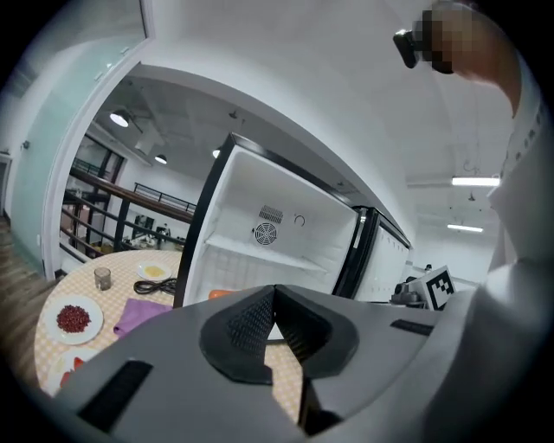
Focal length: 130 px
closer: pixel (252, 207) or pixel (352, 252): Pixel (352, 252)
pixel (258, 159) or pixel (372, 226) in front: Pixel (258, 159)
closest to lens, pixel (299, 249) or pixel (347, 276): Pixel (347, 276)
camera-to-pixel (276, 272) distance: 17.5 inches
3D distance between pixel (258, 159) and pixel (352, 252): 12.7 inches
